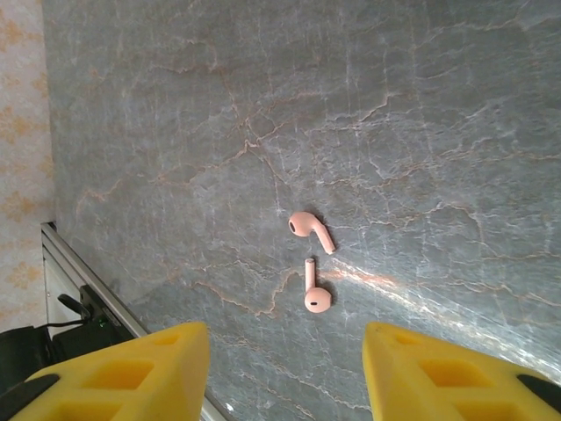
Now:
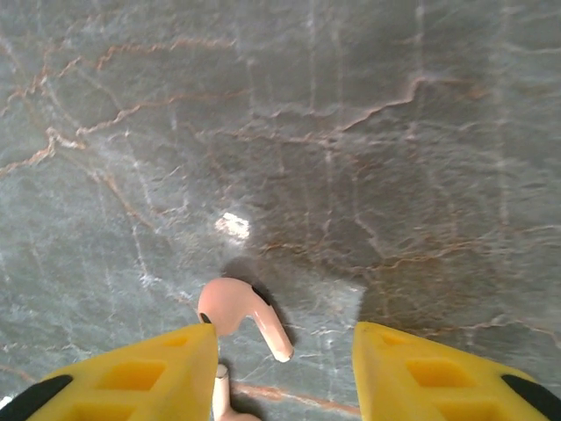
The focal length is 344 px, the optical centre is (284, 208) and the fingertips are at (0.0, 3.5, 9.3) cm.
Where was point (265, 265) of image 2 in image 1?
[332, 193]
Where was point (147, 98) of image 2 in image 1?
[286, 120]
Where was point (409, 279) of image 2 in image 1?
[396, 189]
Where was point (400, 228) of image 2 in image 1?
[389, 163]
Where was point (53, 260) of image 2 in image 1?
[237, 208]
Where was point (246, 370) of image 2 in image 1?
[323, 261]
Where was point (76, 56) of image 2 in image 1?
[261, 107]
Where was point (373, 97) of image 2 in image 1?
[372, 106]
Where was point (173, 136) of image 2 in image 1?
[295, 135]
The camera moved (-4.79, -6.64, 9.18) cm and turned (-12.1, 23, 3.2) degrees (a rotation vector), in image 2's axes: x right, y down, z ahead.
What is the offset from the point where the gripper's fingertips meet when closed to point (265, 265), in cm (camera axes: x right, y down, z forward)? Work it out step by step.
In image 1: (332, 193)
Lens distortion: small
Corrected for the turn = (332, 193) rotated by (12.1, -23, -3.2) degrees = (187, 117)
Disparity in y = 117 - 265 = -148 px
Pixels from centre = 117 - 208 = -91 px
Depth = (focal length × move down - pixels from centre × move ahead) / disparity = (344 × (-6.64) - (-91) × 9.18) / (-148) = (-2284.16 - (-835.38)) / (-148) = -1448.78 / (-148) = 9.8 cm
Right of the camera = (x - centre x) × depth / focal length = (265 - 284) × 9.8 / 344 = -0.5 cm
Down from the camera = (y - centre y) × depth / focal length = (265 - 208) × 9.8 / 344 = 1.6 cm
Offset = (right, down, depth) - fingertips = (-0.5, 1.6, 9.8) - (0.0, 3.5, 9.3) = (-0.5, -1.9, 0.5) cm
Between the fingers? maybe
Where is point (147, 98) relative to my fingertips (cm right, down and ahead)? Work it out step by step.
In image 1: (286, 120)
Lens distortion: small
Corrected for the turn = (286, 120) rotated by (12.1, -23, -3.2) degrees = (125, 28)
Disparity in y = 28 - 98 = -70 px
Pixels from centre = 28 - 208 = -180 px
Depth = (focal length × move down - pixels from centre × move ahead) / disparity = (344 × (-6.64) - (-180) × 9.18) / (-70) = (-2284.16 - (-1652.4)) / (-70) = -631.76 / (-70) = 9.0 cm
Right of the camera = (x - centre x) × depth / focal length = (147 - 284) × 9.0 / 344 = -3.6 cm
Down from the camera = (y - centre y) × depth / focal length = (98 - 208) × 9.0 / 344 = -2.9 cm
Offset = (right, down, depth) - fingertips = (-3.6, -2.9, 9.0) - (0.0, 3.5, 9.3) = (-3.6, -6.4, -0.3) cm
Between the fingers? no
